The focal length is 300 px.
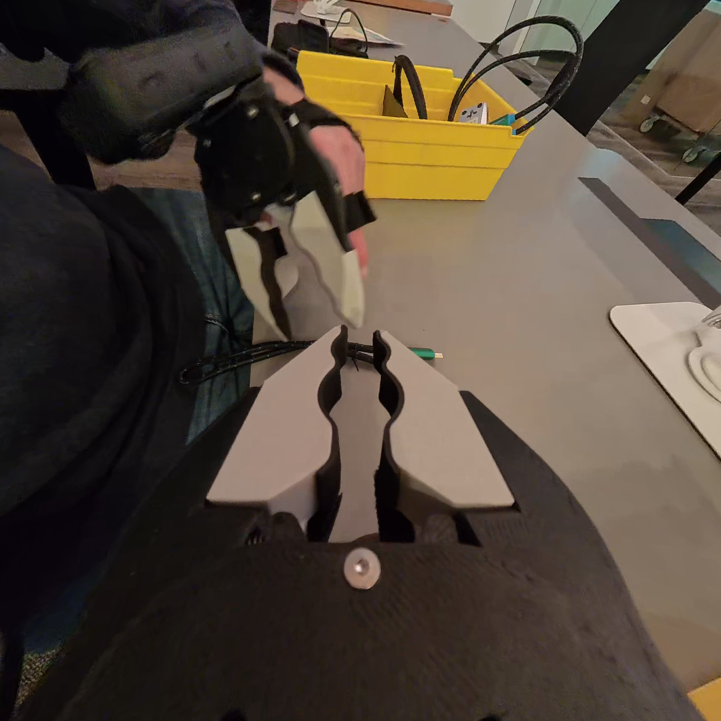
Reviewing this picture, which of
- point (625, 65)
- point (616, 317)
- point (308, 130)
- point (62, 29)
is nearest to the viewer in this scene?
point (308, 130)

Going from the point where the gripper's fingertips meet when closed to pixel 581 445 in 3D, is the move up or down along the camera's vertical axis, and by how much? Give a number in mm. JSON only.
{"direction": "down", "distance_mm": 90}

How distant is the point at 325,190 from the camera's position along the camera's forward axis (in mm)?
181

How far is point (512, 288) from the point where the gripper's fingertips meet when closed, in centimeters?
29.5

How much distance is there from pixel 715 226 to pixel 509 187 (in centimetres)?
275.4

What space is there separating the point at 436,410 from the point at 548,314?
0.34m

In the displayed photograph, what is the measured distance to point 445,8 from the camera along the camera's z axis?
1.31 m

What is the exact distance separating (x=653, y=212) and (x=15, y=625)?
3.042 feet

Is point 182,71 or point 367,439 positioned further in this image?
point 367,439

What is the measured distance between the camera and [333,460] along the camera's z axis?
0.07 m

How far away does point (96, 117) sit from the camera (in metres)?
0.12

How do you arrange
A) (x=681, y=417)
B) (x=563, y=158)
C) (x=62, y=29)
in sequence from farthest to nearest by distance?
(x=563, y=158) → (x=681, y=417) → (x=62, y=29)

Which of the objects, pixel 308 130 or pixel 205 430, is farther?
pixel 205 430

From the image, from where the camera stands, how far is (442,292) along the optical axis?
350 mm

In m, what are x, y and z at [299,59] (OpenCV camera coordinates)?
(-0.089, -0.441, 0.443)

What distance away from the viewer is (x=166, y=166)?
5.254ft

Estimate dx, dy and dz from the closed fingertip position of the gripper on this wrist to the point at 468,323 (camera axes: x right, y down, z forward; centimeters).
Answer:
(11.6, -2.5, 17.6)

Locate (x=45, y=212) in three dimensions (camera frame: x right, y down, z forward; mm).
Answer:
(-186, -87, 178)

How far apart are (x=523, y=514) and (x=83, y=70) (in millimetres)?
192

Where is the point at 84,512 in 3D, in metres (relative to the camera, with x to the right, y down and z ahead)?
(-0.181, 0.100, 0.199)

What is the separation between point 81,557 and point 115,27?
1.172ft

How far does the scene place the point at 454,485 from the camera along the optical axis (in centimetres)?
6.7

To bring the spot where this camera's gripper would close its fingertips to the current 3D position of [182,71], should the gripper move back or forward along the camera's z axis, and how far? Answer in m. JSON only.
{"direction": "back", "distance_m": 0.022}

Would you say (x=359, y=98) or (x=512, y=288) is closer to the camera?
(x=512, y=288)

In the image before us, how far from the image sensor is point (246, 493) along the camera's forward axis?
65 mm

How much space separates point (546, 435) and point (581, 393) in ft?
0.23

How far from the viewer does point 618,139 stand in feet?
9.12
